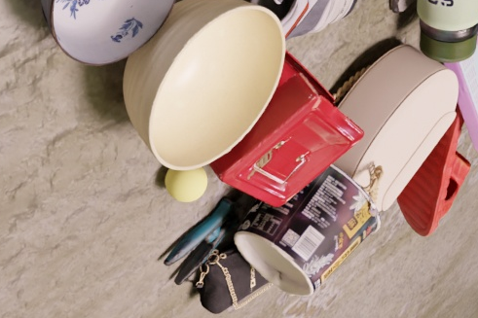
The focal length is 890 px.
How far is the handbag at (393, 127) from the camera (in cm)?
107.7
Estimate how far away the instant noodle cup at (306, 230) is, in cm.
96.9
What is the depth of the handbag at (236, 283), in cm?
102.5
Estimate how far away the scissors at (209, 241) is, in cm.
96.1
